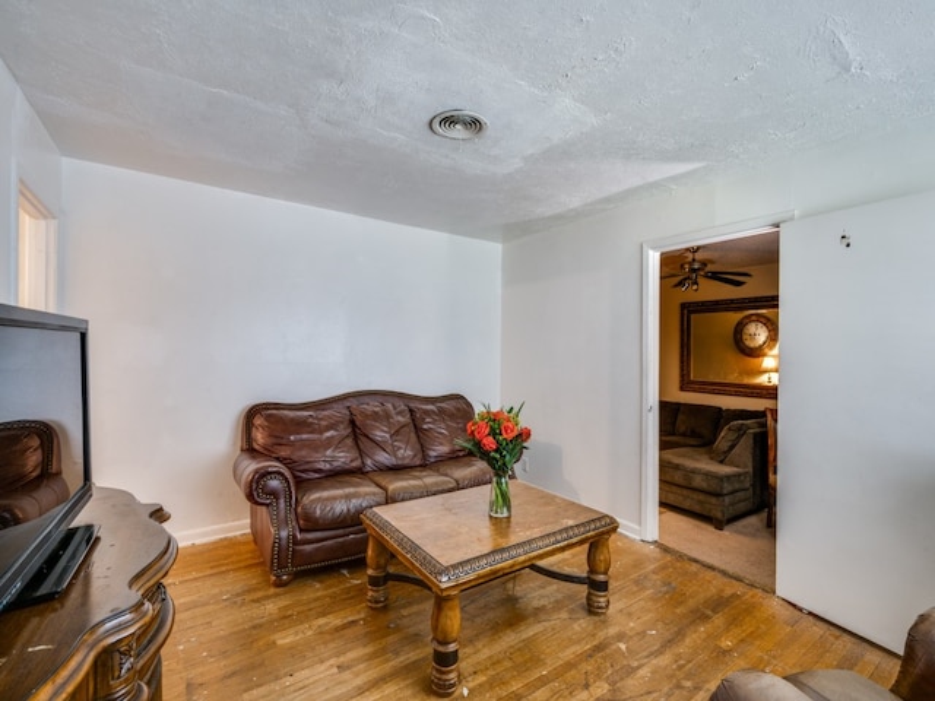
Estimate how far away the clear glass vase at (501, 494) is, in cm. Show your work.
Endpoints: (501, 474), (500, 519)
True span ≈ 22.2 cm
Span in the image = sqrt((501 - 500)^2 + (519 - 474)^2) = 45 px
Focal length ≈ 440 px
Depth = focal length * true span / span in the image = 440 * 22.2 / 45 = 217.1 cm
